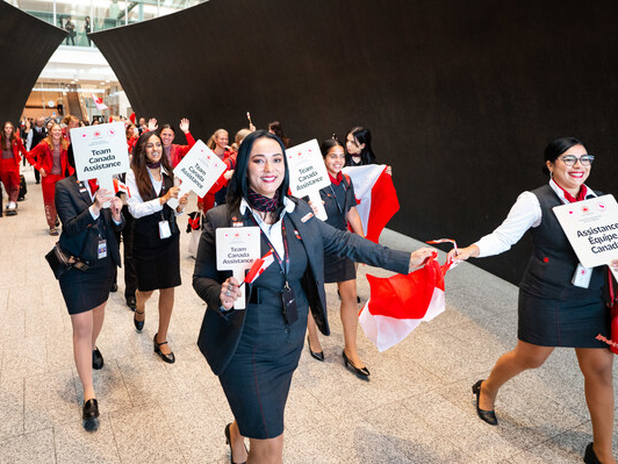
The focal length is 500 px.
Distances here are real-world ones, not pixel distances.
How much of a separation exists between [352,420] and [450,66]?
14.9 feet

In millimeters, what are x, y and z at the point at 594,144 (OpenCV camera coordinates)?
(2495, -762, 4362)

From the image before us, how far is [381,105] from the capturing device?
758 cm

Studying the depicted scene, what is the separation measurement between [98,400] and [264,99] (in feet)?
28.5

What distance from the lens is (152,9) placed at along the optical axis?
14747 millimetres

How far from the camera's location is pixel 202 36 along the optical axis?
12455mm

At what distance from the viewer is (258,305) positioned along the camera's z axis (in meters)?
1.96

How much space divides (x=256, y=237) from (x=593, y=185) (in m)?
3.79

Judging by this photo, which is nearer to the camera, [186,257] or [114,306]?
[114,306]

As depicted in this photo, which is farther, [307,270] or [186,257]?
[186,257]

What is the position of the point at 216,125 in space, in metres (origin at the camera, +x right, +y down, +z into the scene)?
(-2.64, -3.06, 14.24)

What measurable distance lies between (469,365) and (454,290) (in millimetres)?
1935

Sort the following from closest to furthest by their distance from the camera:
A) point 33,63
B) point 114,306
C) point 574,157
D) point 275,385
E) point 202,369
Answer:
1. point 275,385
2. point 574,157
3. point 202,369
4. point 114,306
5. point 33,63

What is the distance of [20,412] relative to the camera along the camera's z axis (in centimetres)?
331

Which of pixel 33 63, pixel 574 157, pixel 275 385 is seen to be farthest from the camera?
pixel 33 63

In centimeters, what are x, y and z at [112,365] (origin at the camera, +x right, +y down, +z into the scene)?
(-157, 106, 396)

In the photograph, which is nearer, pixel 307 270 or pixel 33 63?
pixel 307 270

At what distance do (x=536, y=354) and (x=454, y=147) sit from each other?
4.06 meters

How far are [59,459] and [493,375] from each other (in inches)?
104

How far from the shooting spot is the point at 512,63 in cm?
511

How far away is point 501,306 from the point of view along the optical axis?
17.3ft

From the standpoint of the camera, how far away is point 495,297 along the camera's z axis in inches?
218

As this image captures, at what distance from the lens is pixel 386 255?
2161mm
